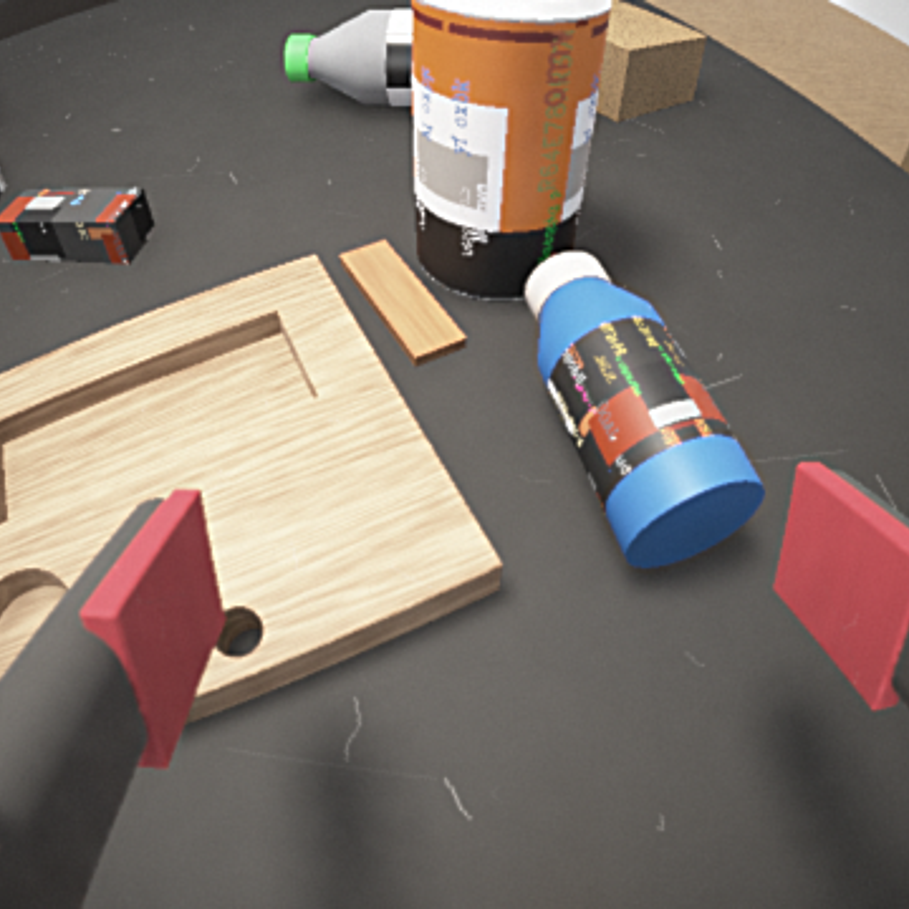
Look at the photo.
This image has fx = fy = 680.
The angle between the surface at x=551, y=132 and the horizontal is 90°.
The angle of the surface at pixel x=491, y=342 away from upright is 90°.
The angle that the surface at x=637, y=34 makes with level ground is 1°.
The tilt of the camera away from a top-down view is 36°.
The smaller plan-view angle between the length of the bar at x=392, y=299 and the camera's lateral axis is 60°.
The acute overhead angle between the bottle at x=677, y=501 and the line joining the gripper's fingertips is 78°.
